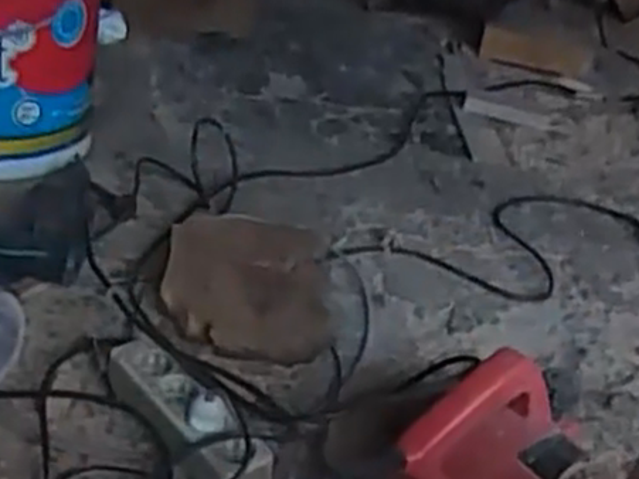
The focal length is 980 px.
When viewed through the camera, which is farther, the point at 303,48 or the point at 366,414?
the point at 303,48

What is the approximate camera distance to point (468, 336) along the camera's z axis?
1.124 meters

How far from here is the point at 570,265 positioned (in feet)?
4.256

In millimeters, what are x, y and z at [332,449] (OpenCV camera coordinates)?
(12, 202, 932)

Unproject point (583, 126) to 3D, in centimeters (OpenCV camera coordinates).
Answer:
(44.8, -19.1, 171.8)

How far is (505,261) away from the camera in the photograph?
1.276 meters

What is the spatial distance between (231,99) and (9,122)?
0.483 metres

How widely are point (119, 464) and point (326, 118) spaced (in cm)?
83.0

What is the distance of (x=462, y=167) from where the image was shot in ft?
4.843

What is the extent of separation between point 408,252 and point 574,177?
0.403 meters

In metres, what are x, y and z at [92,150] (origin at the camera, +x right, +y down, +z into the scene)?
(-0.302, -0.118, 1.290)

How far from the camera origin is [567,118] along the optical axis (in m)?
1.732

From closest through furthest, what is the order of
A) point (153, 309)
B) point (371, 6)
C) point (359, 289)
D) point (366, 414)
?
point (366, 414) → point (153, 309) → point (359, 289) → point (371, 6)

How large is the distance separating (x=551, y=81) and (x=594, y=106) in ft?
0.309

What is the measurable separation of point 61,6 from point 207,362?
18.02 inches

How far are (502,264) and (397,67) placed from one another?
653 mm

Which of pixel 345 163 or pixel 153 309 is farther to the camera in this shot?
pixel 345 163

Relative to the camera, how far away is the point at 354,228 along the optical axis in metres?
1.274

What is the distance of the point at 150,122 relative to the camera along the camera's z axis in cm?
152.9

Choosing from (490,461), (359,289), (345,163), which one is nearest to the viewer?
(490,461)

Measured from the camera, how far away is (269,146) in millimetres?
1476

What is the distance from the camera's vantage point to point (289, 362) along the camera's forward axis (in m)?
0.999
